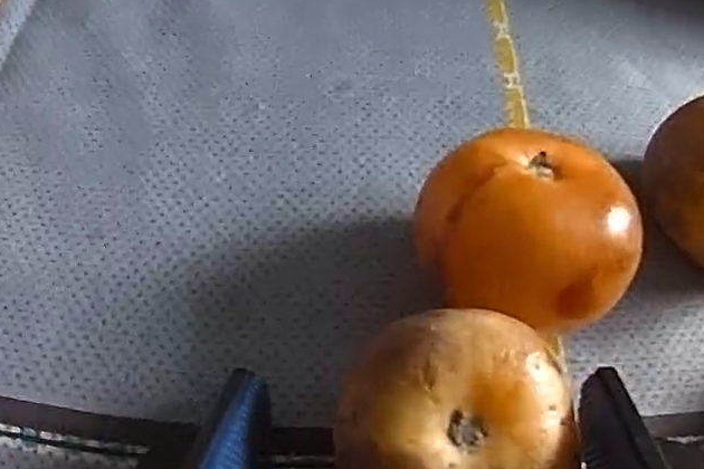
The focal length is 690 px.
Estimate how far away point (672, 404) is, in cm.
14.0
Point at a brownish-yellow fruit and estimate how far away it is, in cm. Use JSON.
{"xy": [456, 441], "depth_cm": 9.9}
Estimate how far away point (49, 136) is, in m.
0.154
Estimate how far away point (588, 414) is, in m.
0.110
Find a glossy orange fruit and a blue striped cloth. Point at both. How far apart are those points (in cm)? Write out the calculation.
Glossy orange fruit: pixel (529, 229), depth ≈ 11.8 cm
Blue striped cloth: pixel (165, 61), depth ≈ 17.3 cm
Difference in the image plane ≈ 9.8 cm
Depth difference = 17.3 - 11.8 = 5.5 cm
Distance = √(difference in the image plane² + depth difference²) = √(9.8² + 5.5²) = 11.2 cm
